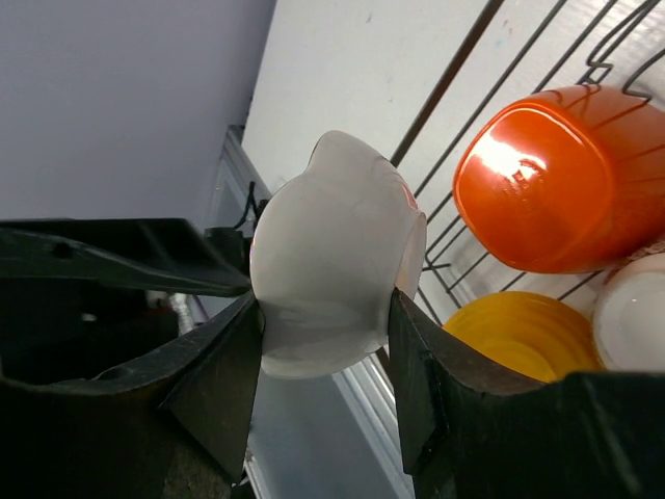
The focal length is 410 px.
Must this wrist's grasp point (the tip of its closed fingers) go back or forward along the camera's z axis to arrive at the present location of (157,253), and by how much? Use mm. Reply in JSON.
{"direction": "forward", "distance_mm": 50}

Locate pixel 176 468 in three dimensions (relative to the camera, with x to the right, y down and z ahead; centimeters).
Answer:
(-2.9, 3.9, 7.1)

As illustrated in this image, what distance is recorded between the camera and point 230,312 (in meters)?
0.12

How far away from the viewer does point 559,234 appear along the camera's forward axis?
0.681 ft

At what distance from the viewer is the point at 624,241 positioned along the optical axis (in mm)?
208

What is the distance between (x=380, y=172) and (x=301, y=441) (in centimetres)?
63.8

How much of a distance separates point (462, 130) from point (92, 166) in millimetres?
648

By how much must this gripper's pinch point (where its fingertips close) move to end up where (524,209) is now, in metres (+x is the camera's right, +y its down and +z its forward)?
(0.105, -0.039, 0.072)

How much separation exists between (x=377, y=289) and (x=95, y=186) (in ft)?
2.54

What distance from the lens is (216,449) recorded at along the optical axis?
8.9 centimetres

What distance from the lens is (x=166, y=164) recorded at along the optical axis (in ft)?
2.56

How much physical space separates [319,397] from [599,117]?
1.739 feet

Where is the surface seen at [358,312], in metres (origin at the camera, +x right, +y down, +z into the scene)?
(0.006, 0.021, 0.133)

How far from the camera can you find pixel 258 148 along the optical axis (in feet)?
2.28

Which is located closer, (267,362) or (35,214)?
(267,362)

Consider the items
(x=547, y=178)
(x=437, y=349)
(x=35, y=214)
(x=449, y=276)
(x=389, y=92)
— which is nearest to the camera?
(x=437, y=349)

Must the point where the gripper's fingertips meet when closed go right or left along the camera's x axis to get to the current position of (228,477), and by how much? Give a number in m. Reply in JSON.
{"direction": "left", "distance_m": 0.022}

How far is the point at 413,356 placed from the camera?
0.301 ft

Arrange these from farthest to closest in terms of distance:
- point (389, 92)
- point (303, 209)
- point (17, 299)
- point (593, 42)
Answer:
point (389, 92) → point (593, 42) → point (17, 299) → point (303, 209)

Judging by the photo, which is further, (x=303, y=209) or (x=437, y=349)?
(x=303, y=209)

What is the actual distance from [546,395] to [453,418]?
2.5 cm

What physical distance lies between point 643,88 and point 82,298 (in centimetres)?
34.3

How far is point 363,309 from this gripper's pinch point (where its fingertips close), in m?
0.02

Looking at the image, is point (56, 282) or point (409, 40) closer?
point (56, 282)

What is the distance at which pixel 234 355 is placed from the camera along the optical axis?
0.337ft

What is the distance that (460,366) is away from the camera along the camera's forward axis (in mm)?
78

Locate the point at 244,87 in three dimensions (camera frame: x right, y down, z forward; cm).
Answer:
(-17.5, -29.0, 74.2)
